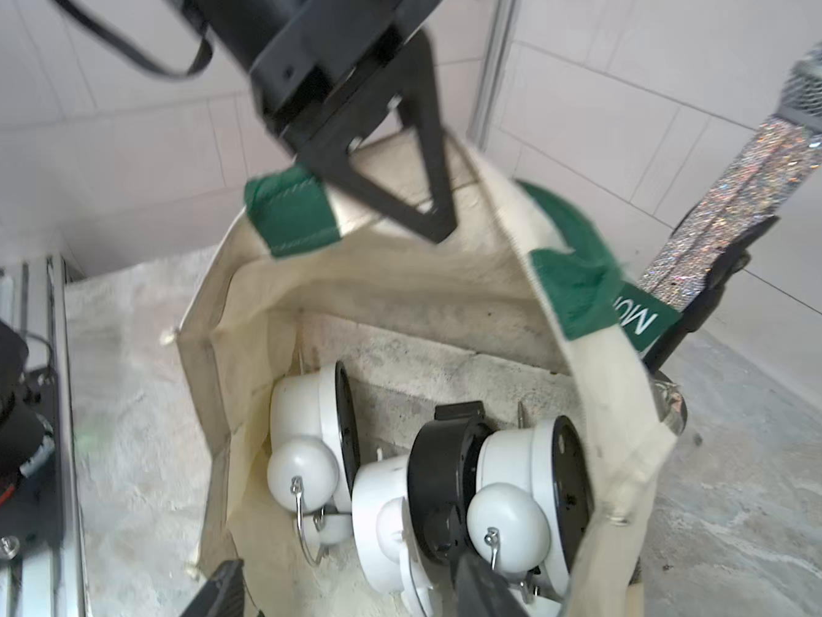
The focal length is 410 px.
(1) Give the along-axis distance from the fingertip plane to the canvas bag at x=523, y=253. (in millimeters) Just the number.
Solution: 115
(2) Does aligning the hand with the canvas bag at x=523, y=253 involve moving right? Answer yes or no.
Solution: yes
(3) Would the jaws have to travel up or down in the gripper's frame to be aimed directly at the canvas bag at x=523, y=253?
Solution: up
